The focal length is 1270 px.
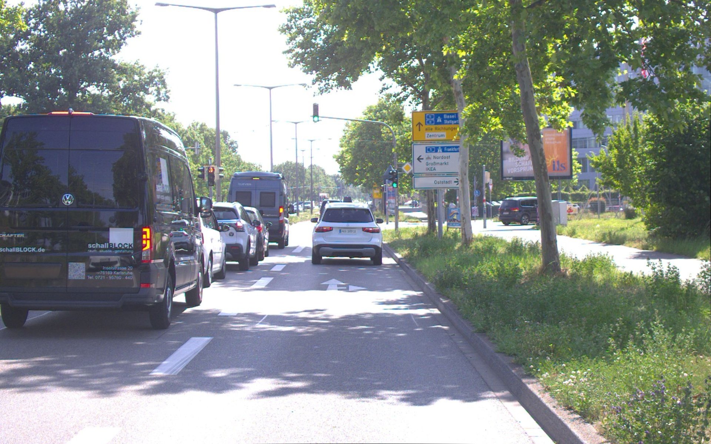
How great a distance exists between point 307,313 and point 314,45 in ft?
107

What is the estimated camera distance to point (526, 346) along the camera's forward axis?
38.3 feet

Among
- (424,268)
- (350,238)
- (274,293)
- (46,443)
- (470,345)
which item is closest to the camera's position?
(46,443)

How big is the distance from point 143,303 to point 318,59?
3580cm

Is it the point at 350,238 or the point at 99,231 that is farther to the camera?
the point at 350,238

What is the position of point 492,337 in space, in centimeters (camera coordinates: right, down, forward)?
(149, 128, 1358)

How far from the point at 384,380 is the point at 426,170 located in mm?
36583

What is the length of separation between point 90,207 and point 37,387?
4.01 meters

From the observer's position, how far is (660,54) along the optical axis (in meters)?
19.4

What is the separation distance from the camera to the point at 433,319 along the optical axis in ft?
56.3

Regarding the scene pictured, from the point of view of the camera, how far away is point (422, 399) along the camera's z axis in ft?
33.6

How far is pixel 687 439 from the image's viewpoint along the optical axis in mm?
6196

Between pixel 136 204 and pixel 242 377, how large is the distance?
3594mm

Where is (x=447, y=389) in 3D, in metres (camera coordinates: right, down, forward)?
(0.80, 1.46, 10.79)

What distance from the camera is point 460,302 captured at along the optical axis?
1796 centimetres

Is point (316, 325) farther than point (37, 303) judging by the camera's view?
Yes

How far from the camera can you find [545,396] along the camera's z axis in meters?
9.48

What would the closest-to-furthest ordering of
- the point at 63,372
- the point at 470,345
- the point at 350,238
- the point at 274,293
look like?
1. the point at 63,372
2. the point at 470,345
3. the point at 274,293
4. the point at 350,238

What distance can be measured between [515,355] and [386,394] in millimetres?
1772

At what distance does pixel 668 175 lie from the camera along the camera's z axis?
38.1 m

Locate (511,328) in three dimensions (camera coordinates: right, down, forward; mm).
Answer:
(1589, 1102, 12711)

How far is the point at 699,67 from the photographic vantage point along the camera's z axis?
21.1 m
